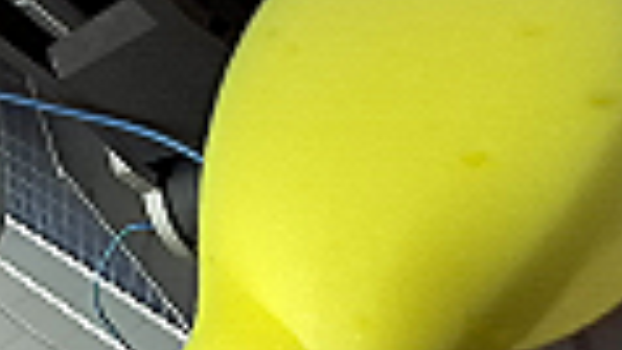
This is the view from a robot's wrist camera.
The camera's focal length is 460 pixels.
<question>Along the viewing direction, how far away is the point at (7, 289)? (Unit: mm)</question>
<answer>around 966 millimetres</answer>
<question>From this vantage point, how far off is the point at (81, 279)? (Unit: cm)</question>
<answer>around 102.5 centimetres</answer>
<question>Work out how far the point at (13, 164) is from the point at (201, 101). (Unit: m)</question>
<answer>around 1.063 metres</answer>
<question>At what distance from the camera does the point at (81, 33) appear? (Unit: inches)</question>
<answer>around 7.8 inches</answer>
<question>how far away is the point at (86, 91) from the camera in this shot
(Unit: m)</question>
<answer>around 0.224 metres</answer>
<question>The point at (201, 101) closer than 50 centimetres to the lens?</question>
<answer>yes</answer>
